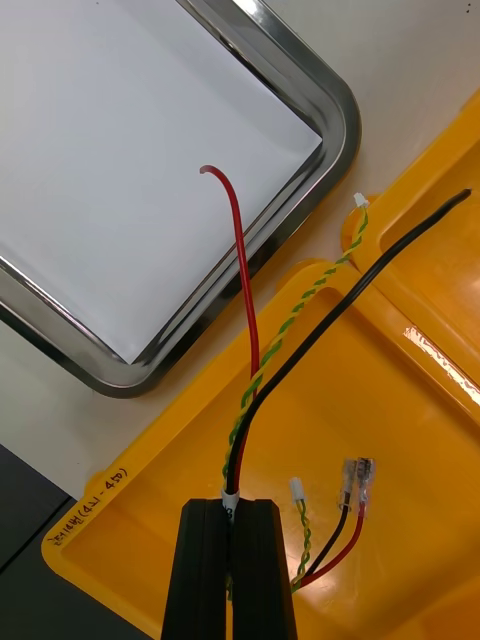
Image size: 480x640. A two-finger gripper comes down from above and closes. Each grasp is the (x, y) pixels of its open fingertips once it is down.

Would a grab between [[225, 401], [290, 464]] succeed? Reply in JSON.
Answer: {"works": false, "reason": "off_balance"}

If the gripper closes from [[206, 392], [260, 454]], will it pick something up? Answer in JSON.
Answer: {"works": false, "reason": "off_balance"}

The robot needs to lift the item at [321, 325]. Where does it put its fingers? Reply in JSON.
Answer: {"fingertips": [[319, 263], [353, 313]]}

